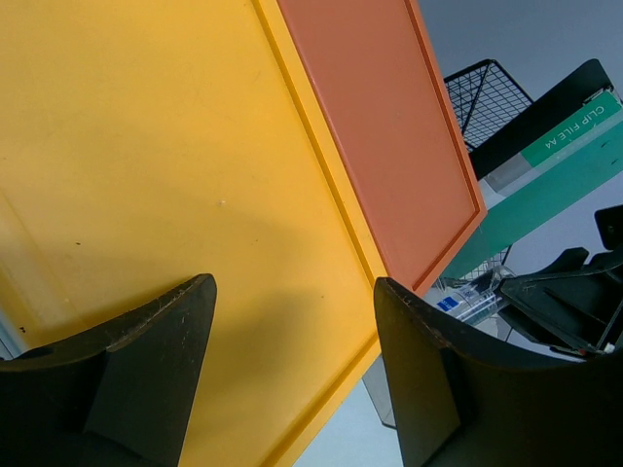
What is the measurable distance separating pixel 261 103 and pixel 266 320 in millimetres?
98

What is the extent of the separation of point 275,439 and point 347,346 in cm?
5.7

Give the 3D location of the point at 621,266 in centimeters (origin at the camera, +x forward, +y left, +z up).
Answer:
(29.0, -24.3, -2.0)

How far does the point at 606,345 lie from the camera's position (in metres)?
0.281

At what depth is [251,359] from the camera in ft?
0.515

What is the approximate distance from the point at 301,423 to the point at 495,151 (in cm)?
34.9

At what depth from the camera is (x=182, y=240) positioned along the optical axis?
0.142 metres

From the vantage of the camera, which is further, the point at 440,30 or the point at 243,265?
the point at 440,30

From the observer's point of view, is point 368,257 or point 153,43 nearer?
point 153,43

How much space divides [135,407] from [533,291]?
30.1cm

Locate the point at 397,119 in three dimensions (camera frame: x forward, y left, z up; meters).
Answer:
(0.255, -0.061, 0.081)

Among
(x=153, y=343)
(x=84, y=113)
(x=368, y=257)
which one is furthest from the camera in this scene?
(x=368, y=257)

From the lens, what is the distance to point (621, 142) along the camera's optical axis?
1.281 feet

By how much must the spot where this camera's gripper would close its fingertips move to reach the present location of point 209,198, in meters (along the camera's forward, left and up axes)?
(0.002, 0.033, 0.033)

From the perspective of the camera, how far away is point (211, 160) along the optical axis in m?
0.154

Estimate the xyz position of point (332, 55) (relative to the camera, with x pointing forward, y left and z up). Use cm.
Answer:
(21.2, -1.4, 10.3)

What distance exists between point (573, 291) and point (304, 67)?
264 millimetres

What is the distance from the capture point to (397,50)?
267 millimetres

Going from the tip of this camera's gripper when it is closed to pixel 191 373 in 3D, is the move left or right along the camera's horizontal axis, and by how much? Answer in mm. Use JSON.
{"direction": "left", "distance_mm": 32}

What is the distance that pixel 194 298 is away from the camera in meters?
0.126

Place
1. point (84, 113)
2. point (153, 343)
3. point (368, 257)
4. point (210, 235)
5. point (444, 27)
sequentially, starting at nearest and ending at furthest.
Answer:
point (153, 343) → point (84, 113) → point (210, 235) → point (368, 257) → point (444, 27)

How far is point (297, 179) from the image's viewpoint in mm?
185

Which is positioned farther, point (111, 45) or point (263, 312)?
point (263, 312)

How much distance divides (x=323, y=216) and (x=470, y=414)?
139 mm

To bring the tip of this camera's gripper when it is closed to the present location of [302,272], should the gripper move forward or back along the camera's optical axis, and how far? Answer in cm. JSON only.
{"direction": "forward", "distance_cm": 3.1}

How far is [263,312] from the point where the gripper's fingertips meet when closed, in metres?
0.024

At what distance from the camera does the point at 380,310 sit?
0.140m
